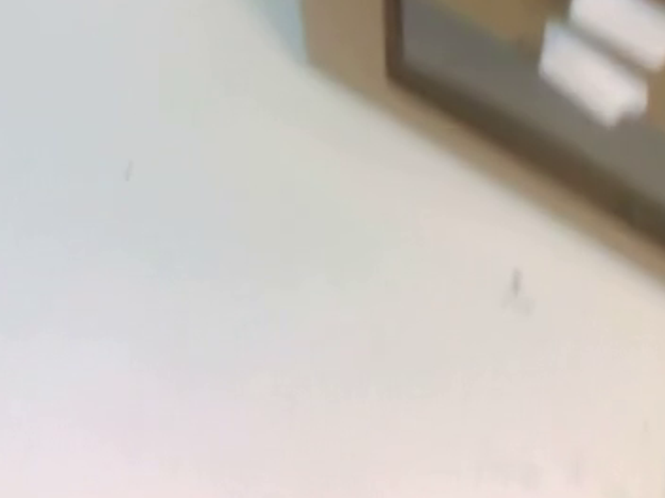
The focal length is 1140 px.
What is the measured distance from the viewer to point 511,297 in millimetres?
479

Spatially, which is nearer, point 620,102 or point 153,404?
point 620,102

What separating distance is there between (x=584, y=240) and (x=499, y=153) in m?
0.053

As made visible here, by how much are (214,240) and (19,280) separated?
0.300 feet

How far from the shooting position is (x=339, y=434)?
1.546 ft

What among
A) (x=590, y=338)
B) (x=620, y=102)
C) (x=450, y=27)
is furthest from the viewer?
(x=590, y=338)

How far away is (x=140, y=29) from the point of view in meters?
0.558

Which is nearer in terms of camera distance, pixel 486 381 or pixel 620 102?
pixel 620 102

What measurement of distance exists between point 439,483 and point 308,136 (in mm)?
167

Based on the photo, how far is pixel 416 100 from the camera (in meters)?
0.481

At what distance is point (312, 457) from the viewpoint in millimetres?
470

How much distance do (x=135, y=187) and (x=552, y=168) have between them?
0.193 meters

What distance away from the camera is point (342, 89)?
1.730 feet

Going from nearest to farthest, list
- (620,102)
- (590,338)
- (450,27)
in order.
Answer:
1. (620,102)
2. (450,27)
3. (590,338)

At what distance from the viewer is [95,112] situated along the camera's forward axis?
545 millimetres

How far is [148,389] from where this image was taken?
1.612ft

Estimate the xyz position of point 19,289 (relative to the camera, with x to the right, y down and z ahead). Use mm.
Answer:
(-142, 18, 518)

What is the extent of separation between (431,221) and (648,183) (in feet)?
0.364

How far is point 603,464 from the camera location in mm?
449

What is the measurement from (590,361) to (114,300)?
207 mm

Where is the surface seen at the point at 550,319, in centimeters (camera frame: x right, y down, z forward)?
(9.0, 2.9, 47.2)

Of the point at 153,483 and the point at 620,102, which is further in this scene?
the point at 153,483

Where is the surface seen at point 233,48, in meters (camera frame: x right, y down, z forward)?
(-0.048, -0.097, 0.545)
